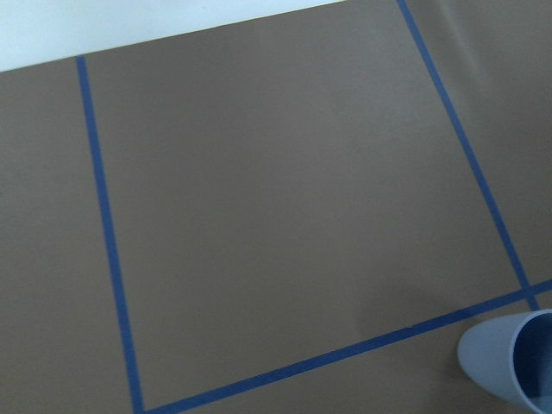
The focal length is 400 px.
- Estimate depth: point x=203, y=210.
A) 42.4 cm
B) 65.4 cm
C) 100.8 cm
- A
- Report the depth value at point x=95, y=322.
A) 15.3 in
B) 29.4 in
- A
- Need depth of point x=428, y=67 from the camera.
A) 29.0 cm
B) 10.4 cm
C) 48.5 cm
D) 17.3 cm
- C
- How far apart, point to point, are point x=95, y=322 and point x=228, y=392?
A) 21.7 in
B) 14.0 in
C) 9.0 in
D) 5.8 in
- D
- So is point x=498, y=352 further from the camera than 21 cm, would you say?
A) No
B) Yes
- B
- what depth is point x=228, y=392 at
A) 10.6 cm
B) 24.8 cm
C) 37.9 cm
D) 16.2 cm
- C
